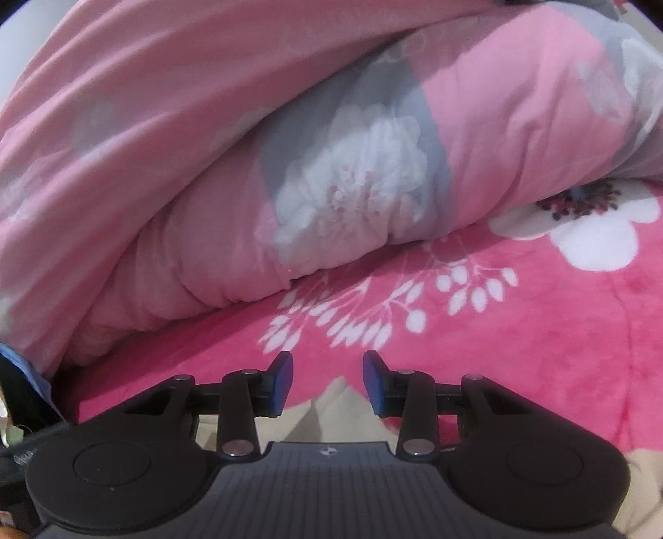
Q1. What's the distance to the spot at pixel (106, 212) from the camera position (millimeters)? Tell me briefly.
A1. Close to 190 mm.

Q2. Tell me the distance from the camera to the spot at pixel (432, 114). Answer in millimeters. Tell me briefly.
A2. Maybe 169 mm.

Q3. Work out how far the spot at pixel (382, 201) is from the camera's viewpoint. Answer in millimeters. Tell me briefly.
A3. 200 mm, roughly.

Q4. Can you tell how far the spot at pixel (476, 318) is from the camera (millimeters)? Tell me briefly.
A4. 173 mm.

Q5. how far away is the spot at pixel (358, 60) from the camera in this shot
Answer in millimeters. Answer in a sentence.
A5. It's about 178 mm away.

